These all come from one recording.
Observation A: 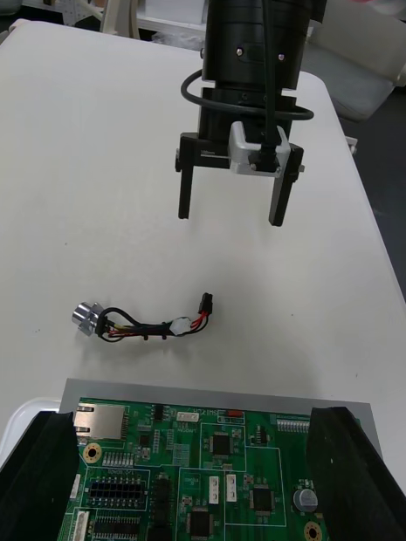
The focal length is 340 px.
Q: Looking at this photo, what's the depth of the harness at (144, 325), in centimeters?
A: Somewhere near 37 cm.
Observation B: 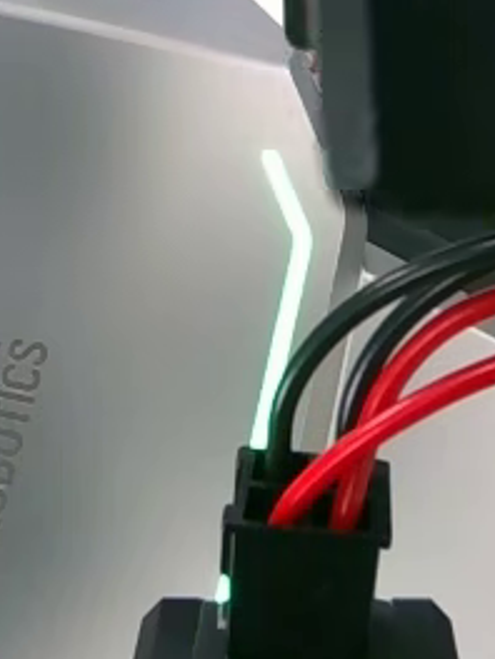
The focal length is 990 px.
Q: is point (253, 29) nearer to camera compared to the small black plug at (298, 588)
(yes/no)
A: no
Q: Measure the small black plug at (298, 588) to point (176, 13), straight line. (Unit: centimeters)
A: 15 cm
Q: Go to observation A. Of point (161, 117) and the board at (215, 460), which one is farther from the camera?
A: Point (161, 117) is the more distant one.
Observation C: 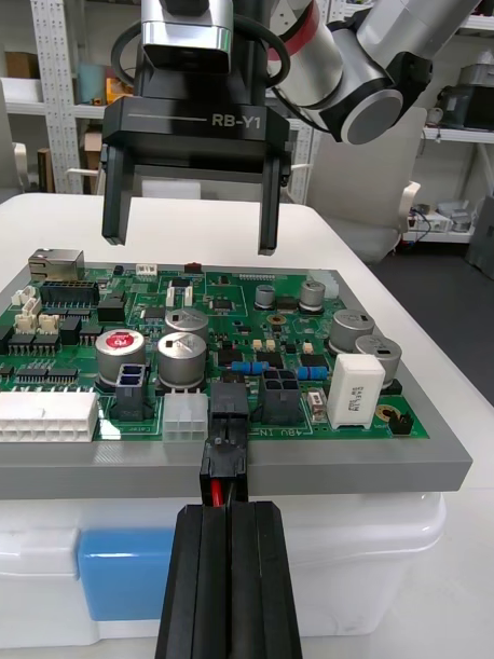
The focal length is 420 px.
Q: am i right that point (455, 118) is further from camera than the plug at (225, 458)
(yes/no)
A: yes
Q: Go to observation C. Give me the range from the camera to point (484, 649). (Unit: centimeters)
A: Roughly 23 cm.
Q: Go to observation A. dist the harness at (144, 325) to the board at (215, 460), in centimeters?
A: Close to 20 cm.
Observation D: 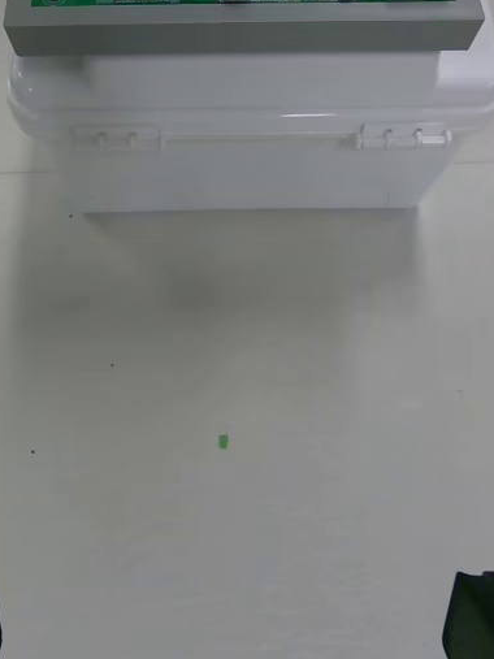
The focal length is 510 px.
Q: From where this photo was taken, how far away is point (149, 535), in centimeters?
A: Estimated at 28 cm.
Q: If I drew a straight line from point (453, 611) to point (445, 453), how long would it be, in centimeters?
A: Just about 22 cm.
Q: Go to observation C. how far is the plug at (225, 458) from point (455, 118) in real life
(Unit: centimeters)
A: 364 cm
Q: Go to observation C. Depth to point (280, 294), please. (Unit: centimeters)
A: It's roughly 24 cm from the lens.
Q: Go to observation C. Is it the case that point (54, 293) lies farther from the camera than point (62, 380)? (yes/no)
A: yes
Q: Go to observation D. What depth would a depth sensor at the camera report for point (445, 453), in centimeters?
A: I'd say 31 cm.
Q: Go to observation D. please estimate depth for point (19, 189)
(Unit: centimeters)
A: Somewhere near 35 cm.
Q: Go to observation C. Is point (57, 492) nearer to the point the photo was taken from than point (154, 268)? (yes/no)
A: yes
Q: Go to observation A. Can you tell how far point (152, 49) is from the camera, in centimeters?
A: Roughly 77 cm.
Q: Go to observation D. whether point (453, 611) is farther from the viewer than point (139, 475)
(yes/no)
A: no
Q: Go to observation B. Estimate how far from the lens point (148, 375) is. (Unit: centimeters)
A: The depth is 20 cm.
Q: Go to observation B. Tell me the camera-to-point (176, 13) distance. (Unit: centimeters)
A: Around 22 cm.
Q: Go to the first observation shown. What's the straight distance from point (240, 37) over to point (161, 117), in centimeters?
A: I'd say 38 cm.
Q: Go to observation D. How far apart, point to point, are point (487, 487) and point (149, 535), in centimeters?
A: Roughly 20 cm.
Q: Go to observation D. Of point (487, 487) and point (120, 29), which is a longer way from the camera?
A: The more distant is point (487, 487).
